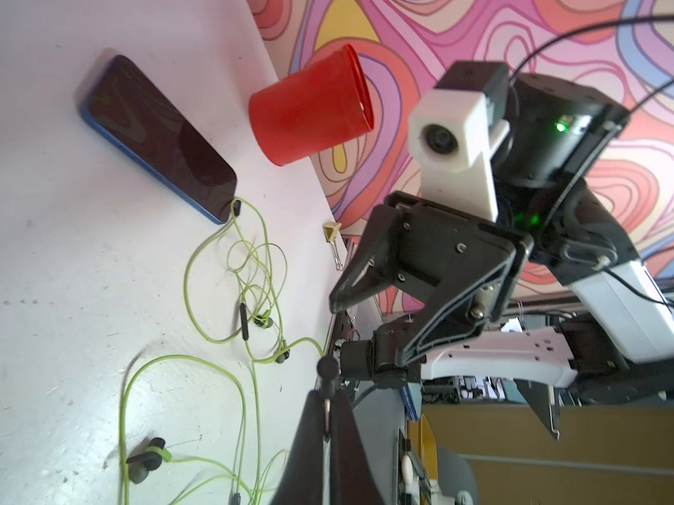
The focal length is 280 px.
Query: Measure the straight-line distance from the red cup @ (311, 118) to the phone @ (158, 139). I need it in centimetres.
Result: 19.4 centimetres
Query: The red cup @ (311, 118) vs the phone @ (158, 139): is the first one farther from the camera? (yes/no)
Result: yes
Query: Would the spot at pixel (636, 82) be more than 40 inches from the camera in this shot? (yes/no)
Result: no
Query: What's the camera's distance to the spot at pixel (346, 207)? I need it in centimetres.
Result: 67.6 centimetres
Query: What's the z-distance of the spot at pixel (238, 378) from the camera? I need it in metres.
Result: 0.285 metres
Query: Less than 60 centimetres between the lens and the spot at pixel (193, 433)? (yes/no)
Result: yes
